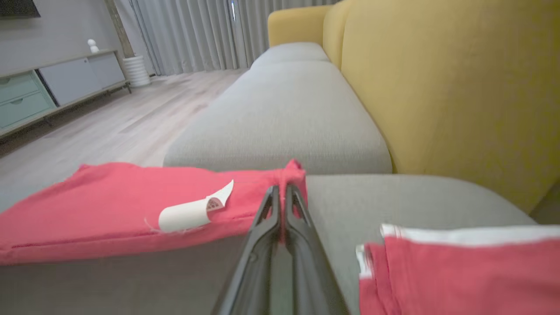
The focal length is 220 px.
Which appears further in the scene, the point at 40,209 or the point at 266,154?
the point at 266,154

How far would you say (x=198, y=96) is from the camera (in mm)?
2188

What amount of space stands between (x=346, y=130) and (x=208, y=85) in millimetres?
2468

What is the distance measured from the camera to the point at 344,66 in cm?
112.2

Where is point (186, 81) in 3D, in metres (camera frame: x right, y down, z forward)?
(-1.264, -1.265, 2.879)

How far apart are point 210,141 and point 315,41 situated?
221.5 centimetres

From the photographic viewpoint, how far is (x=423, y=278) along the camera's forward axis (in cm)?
18.3

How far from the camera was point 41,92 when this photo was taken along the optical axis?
1632mm

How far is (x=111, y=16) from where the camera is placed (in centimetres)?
246.5

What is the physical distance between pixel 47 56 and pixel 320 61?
2.612m

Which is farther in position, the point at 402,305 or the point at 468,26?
the point at 468,26

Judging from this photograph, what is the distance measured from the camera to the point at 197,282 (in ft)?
0.643

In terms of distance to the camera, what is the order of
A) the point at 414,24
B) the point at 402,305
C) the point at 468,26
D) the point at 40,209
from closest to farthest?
1. the point at 402,305
2. the point at 40,209
3. the point at 468,26
4. the point at 414,24

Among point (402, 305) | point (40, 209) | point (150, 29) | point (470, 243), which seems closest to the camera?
point (402, 305)

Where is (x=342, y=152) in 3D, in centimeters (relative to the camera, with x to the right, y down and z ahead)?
(13.1, -4.9, 45.6)

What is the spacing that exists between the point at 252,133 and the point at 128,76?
3.037 m

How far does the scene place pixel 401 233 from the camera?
0.218 metres

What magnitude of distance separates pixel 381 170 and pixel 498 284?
12.71 inches

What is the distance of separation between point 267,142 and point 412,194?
0.303 metres

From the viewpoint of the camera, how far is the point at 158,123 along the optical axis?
1.662 metres

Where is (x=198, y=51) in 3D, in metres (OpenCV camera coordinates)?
(-1.243, -1.875, 3.226)

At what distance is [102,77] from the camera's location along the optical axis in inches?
85.90
